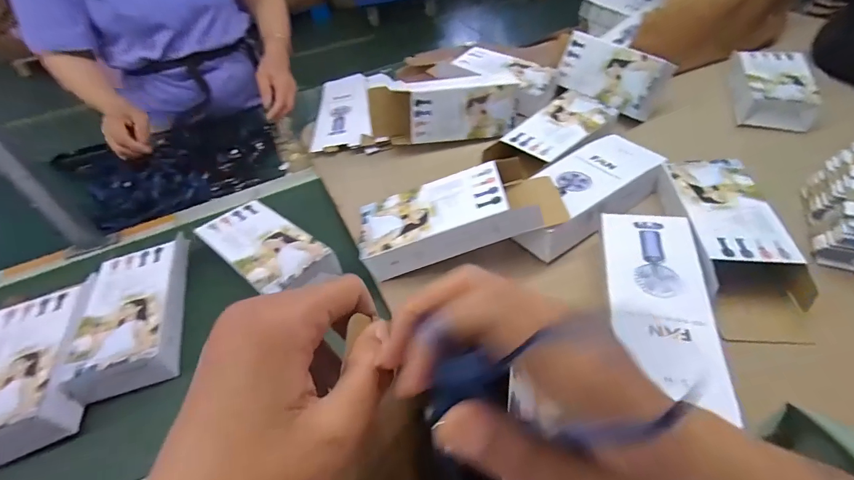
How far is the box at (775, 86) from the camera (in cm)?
73.7
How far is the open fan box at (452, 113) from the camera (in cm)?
70.4
